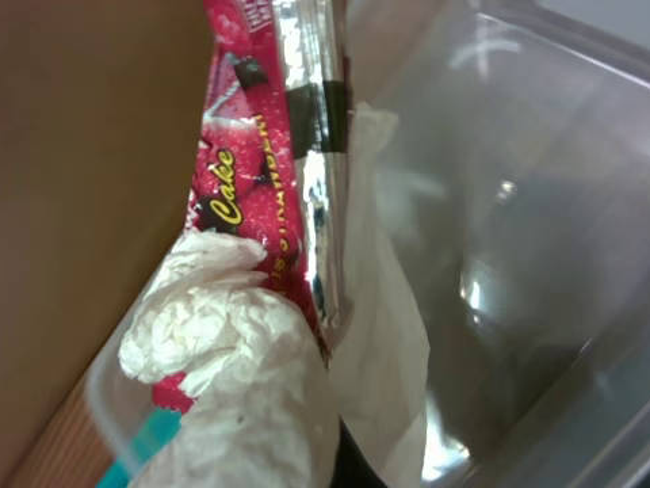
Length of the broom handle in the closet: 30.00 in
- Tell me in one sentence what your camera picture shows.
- It shows a red and silver wrapper and crumpled white tissue-like material by a clear plastic container.
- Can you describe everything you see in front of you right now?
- I see a red and silver snack wrapper with yellow lettering, next to crumpled white tissue-like material. To the right is a clear plastic container with shiny reflections, and to the left is a plain brown surface. A bit of teal shows near the bottom left.
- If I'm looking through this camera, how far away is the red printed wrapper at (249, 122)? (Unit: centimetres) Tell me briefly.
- Approximately 10.1 cm.
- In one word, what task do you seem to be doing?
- Cleaning
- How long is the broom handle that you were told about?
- The broom handle is 30.00 in long.
